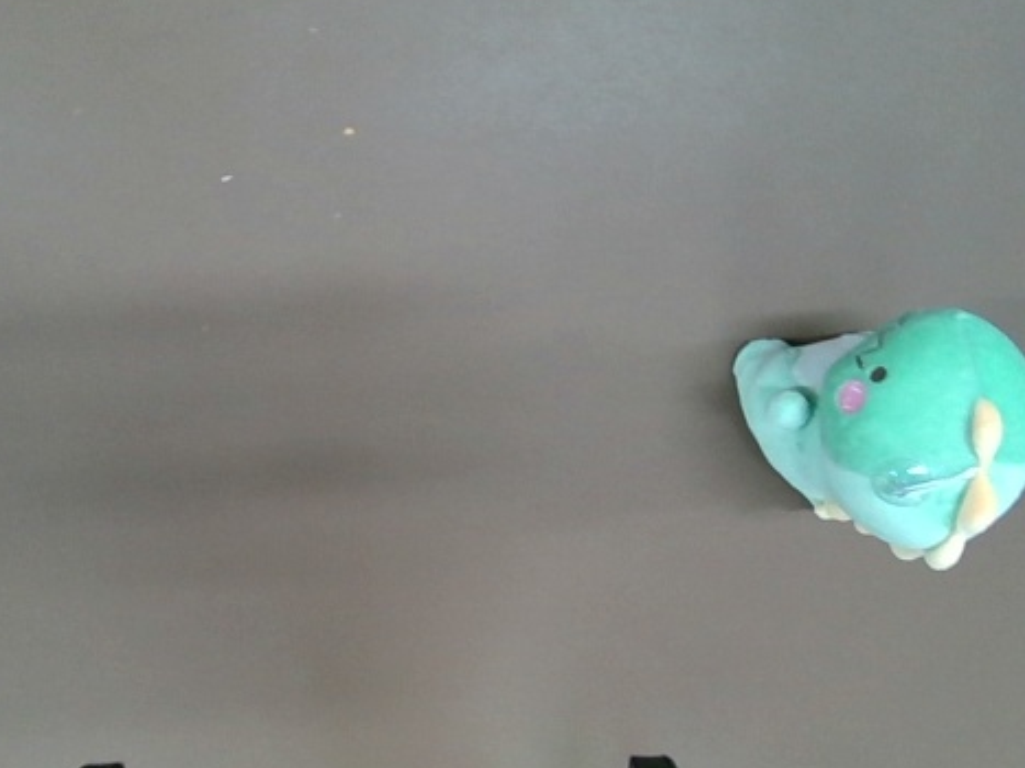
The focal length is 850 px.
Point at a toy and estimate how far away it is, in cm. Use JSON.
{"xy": [905, 428], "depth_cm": 41.1}
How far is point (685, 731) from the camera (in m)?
0.673
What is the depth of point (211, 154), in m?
0.529
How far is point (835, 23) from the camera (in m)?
0.497
